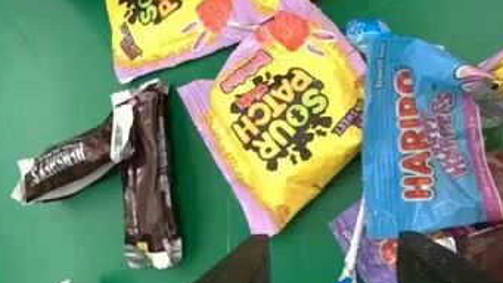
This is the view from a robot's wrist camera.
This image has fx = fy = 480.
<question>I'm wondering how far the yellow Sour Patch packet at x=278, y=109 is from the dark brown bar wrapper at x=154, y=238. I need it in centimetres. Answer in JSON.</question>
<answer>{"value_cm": 7.9}</answer>
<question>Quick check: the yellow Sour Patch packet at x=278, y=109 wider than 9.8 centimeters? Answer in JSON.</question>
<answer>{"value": false}</answer>
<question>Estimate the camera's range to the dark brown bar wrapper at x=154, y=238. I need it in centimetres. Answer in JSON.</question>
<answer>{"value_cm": 21.2}</answer>
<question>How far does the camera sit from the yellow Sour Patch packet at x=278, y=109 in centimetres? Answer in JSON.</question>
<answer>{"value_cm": 19.4}</answer>
